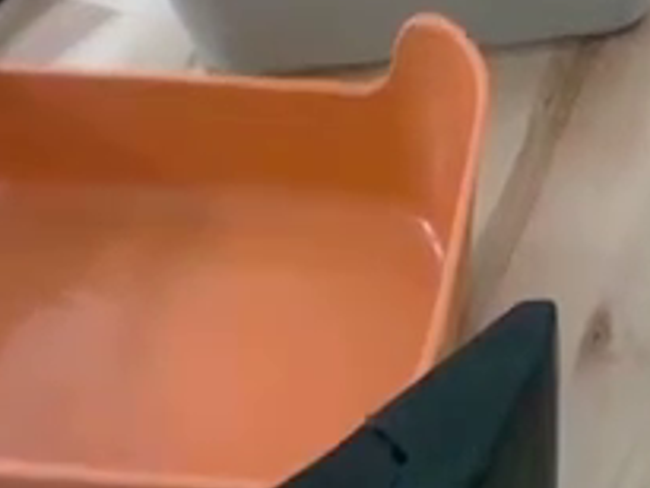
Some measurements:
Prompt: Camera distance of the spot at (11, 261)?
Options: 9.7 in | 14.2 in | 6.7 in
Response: 14.2 in

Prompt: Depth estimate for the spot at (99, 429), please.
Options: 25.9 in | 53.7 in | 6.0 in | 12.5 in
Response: 12.5 in

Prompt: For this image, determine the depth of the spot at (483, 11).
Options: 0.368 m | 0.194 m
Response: 0.368 m

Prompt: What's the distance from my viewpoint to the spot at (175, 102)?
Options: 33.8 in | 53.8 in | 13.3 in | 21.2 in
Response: 13.3 in

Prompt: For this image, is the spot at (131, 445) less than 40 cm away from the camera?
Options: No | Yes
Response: Yes

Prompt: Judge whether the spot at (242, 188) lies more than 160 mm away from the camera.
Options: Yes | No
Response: Yes

